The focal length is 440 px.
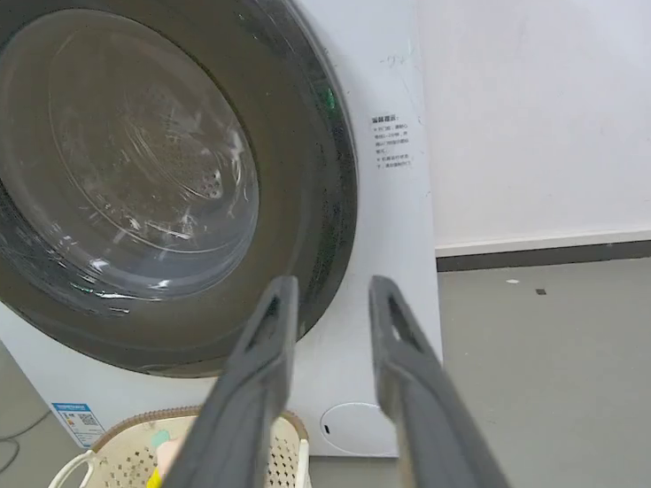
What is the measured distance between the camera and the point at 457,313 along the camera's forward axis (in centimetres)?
89.5

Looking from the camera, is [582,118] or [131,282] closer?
[131,282]

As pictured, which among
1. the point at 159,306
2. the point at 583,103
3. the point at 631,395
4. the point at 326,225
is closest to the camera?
the point at 326,225

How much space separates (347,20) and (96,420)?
674mm

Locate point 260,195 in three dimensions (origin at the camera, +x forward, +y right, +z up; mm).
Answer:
(414, -61, 46)

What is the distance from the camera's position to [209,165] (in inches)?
18.44

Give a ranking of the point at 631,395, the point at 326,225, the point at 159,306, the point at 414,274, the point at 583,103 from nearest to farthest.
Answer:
the point at 326,225 → the point at 414,274 → the point at 159,306 → the point at 631,395 → the point at 583,103

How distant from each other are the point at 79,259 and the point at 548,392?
71.5 centimetres

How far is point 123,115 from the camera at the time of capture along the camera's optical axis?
1.505ft

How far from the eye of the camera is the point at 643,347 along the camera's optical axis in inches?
28.27

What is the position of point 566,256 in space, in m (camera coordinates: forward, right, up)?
(0.948, 0.531, -0.028)

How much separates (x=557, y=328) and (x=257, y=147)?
69.0cm

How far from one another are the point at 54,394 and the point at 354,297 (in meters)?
0.518

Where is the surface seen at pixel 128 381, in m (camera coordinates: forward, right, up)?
(0.604, -0.279, -0.196)

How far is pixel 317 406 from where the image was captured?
564mm

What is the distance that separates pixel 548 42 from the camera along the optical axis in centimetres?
77.6

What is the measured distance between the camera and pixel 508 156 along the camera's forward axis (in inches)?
34.58

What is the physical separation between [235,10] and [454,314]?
73.0 cm

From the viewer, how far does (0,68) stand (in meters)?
0.427

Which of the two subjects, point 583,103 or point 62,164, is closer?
point 62,164

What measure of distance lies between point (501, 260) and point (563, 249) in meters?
0.130

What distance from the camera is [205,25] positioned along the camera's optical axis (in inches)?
13.48

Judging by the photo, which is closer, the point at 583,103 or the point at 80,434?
the point at 80,434
